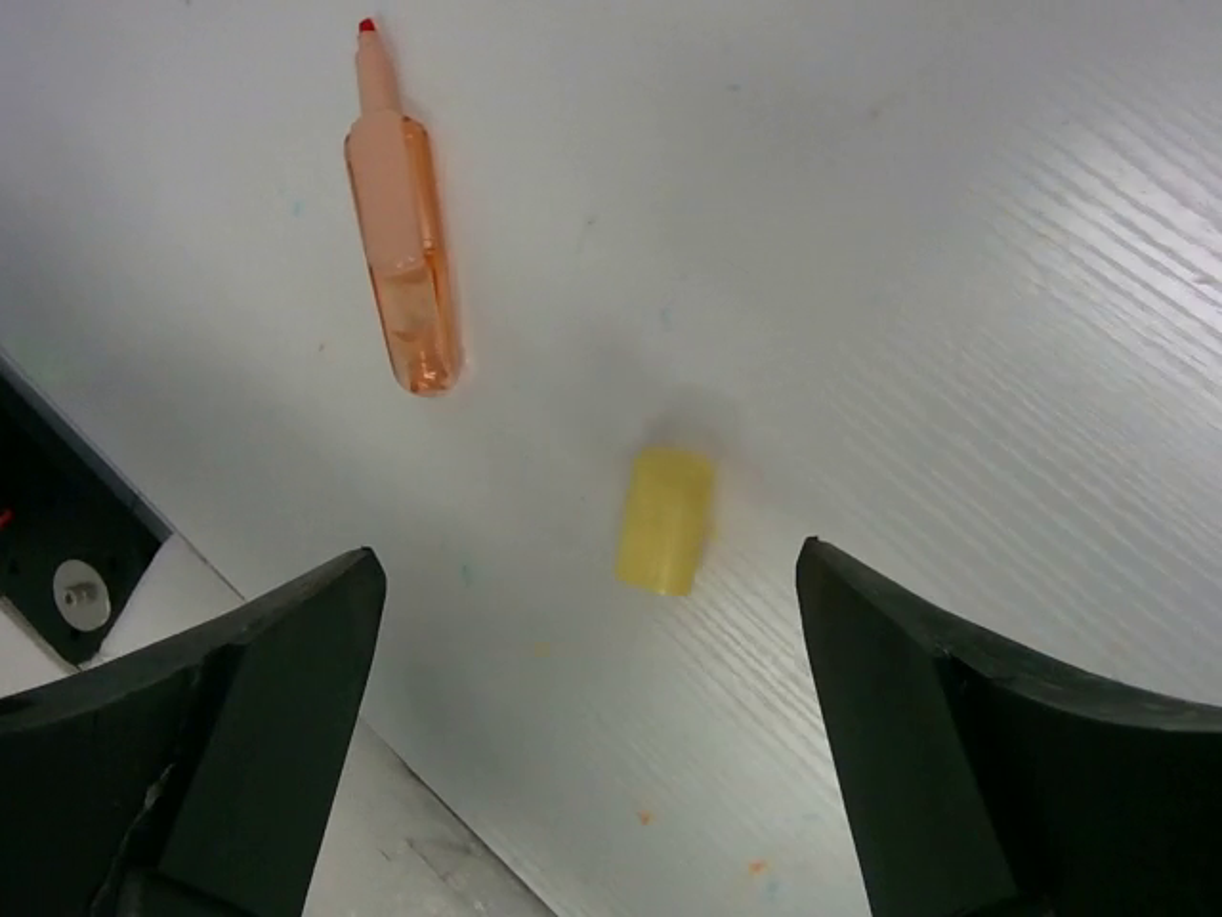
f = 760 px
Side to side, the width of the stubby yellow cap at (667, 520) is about 1.0in.
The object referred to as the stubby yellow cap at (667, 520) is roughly 1.7in long.
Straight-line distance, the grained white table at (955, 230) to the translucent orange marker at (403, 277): 6.2in.
